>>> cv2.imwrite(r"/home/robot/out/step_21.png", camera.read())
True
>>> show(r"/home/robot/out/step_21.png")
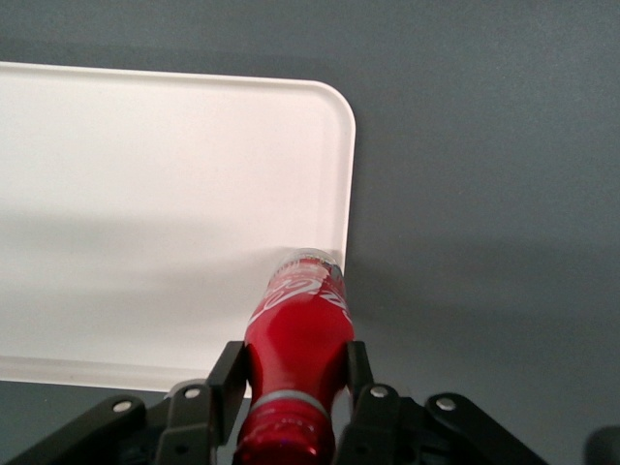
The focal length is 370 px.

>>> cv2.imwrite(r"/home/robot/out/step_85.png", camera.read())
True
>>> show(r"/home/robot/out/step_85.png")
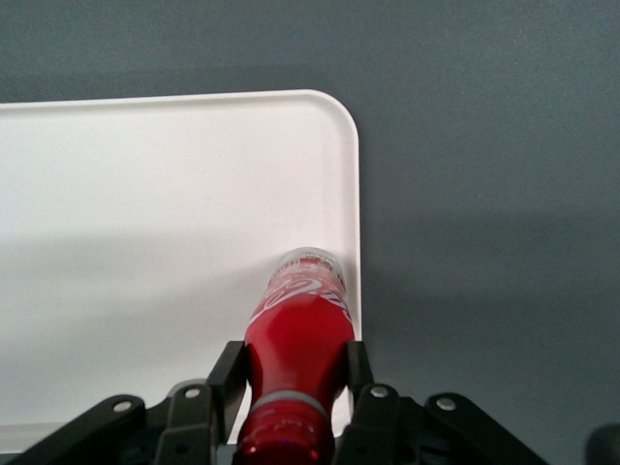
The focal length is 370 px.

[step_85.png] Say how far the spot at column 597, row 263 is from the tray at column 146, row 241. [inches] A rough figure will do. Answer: 14 inches
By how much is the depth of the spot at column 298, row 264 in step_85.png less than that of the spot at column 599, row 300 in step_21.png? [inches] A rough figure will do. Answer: 3 inches
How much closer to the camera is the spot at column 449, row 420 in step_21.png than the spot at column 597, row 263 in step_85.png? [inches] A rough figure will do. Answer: 8 inches
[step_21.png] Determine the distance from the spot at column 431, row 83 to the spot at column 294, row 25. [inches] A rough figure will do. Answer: 4 inches
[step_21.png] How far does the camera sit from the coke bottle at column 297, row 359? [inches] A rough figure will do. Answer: 5 inches
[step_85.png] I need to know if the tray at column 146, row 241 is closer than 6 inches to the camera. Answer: nope
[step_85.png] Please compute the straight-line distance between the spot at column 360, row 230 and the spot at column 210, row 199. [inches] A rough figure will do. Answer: 4 inches
